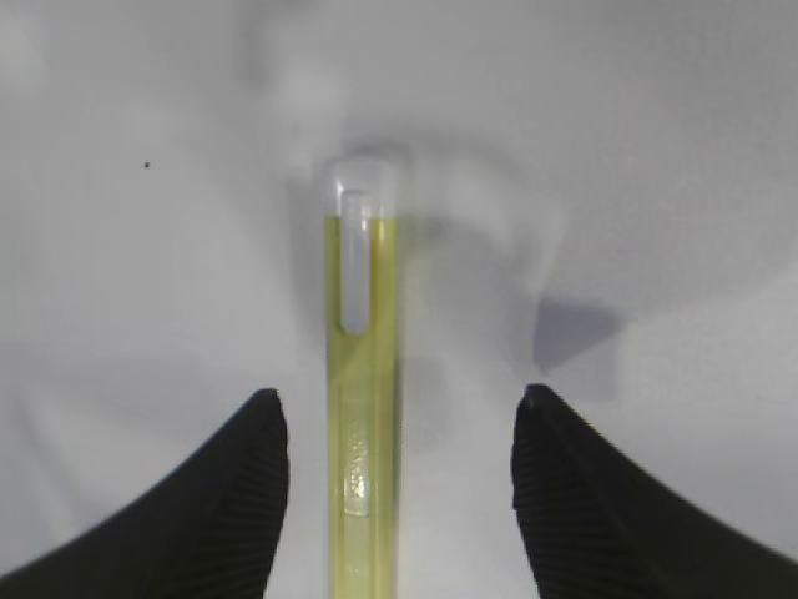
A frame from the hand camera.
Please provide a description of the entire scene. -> A slender yellow-green object with a clear, rounded end and a pale clip-like strip lies on a whitish surface, extending past the bottom edge of the view. Two dark gripper fingers are visible in the lower corners, one on either side of it. Soft shadows fall across the surface, and a small dark speck is visible at the upper left.
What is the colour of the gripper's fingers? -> Black
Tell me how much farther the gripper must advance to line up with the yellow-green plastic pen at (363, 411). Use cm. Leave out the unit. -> 1.9
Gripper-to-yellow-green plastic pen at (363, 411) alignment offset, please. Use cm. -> left 0.7 and down 1.6
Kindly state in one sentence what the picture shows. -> The picture shows a slim, pen-like object on a pale surface, positioned between the two fingers of a gripper.
